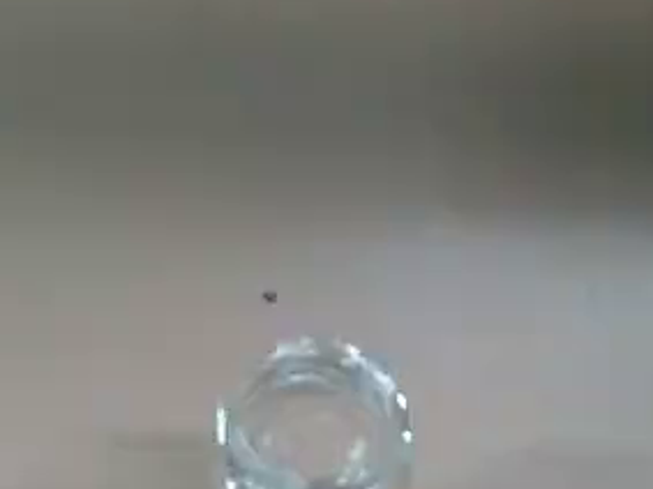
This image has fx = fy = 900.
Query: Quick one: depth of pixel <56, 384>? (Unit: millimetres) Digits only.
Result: 193
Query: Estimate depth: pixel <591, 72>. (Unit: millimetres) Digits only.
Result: 265
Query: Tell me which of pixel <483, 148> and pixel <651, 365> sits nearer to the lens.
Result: pixel <651, 365>
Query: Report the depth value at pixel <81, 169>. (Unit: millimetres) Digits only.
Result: 234
